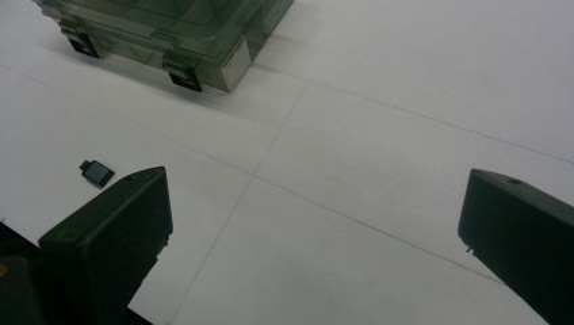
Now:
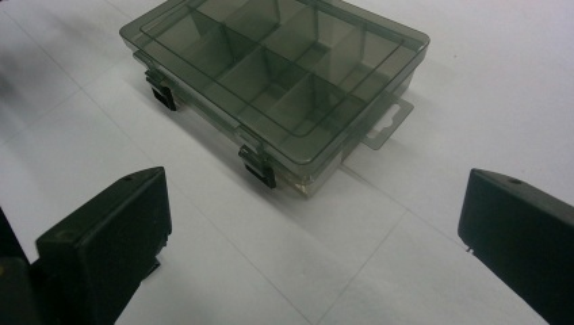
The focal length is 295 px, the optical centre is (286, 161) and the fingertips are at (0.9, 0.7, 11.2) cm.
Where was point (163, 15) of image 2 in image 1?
out of view
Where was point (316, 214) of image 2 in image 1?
[239, 102]
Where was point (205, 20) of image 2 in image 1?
out of view
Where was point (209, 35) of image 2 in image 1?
out of view
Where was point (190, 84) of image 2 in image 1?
[109, 12]
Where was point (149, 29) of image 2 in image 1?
out of view
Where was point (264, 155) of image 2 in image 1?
[181, 51]
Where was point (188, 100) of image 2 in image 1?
[109, 47]
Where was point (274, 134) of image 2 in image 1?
[186, 29]
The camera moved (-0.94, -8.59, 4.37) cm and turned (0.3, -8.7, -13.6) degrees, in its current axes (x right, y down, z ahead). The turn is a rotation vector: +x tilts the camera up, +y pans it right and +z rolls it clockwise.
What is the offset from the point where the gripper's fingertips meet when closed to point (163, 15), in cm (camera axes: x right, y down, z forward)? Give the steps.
Same point in image 1: out of view, so can't triangulate
Estimated depth ~ 25.6 cm
Right of the camera ~ -10.8 cm
Down from the camera ~ -12.8 cm
From the fingertips = (right, down, depth) - fingertips = (-10.8, -12.8, 25.6) - (0.9, 0.7, 11.2) = (-11.7, -13.5, 14.4) cm
Between the fingers? no
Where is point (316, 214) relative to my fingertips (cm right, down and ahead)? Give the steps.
Same point in image 1: (239, 102)
Lens distortion: small
Without the rotation = (239, 102) rotated by (-0.3, 8.7, 13.6) degrees = (299, 100)
Shift in y = 100 - 214 = -114 px
Pixels from centre = 100 - 161 = -61 px
Depth = (focal length * move down - pixels from centre * move ahead) / shift = (295 * (-8.59) - (-61) * 4.37) / (-114) = (-2534.05 - (-266.57)) / (-114) = -2267.48 / (-114) = 19.9 cm
Right of the camera = (x - centre x) * depth / focal length = (316 - 286) * 19.9 / 295 = 2.0 cm
Down from the camera = (y - centre y) * depth / focal length = (214 - 161) * 19.9 / 295 = 3.6 cm
From the fingertips = (right, down, depth) - fingertips = (2.0, 3.6, 19.9) - (0.9, 0.7, 11.2) = (1.1, 2.9, 8.7) cm
Between the fingers? no
